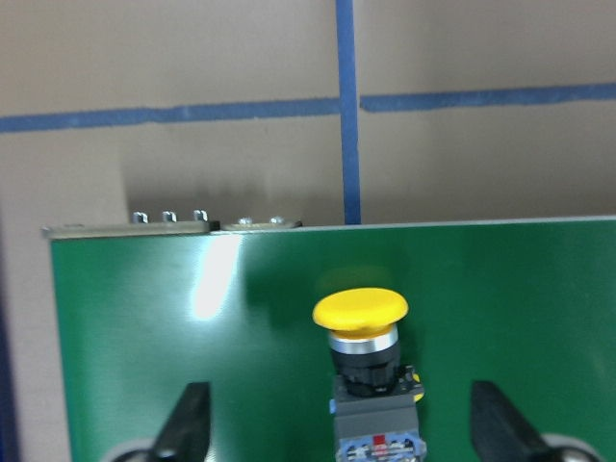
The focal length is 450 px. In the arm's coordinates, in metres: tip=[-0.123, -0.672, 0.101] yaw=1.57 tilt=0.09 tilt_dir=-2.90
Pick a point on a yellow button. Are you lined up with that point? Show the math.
Yellow button: pixel (364, 312)
Spot straight below the gripper: (341, 363)
Gap right in the picture ~ 0.010 m
Gap up in the picture ~ 0.023 m
Picture right, in the arm's axes = (cos(yaw), sin(yaw)) = (cos(1.57), sin(1.57)) = (0.001, 1.000)
Picture up, in the arm's axes = (-sin(yaw), cos(yaw)) = (-1.000, 0.001)
Move = gap right * picture right + gap up * picture up = 0.010 * (0.001, 1.000) + 0.023 * (-1.000, 0.001) = (-0.023, 0.010) m
Goal = tip + move = (-0.123, -0.672) + (-0.023, 0.010) = (-0.146, -0.662) m
Length of the move = sqrt((-0.023)**2 + 0.010**2) = 0.025 m
Lined up (within 0.02 m)? 0.025 >= 0.02, so no
